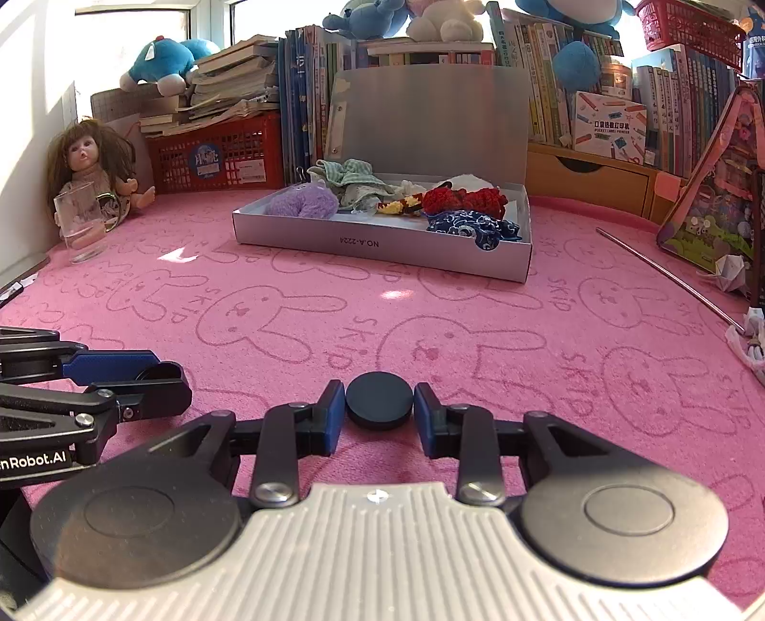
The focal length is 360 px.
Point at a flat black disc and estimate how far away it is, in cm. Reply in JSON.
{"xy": [379, 400], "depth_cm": 15.1}
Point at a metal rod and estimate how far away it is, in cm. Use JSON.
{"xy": [671, 276], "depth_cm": 28.7}
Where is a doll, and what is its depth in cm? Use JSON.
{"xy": [91, 163], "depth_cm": 45.7}
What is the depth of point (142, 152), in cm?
64.2
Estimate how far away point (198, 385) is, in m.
0.19
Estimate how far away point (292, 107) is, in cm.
54.0
